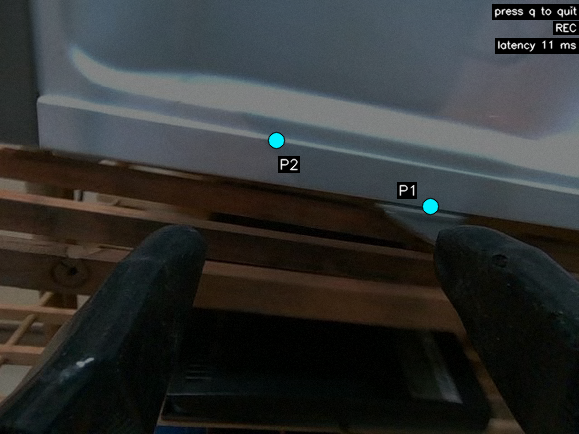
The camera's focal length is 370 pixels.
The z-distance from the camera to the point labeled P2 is 16 cm.
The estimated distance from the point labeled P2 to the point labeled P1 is 8 cm.
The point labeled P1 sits 18 cm from the camera.
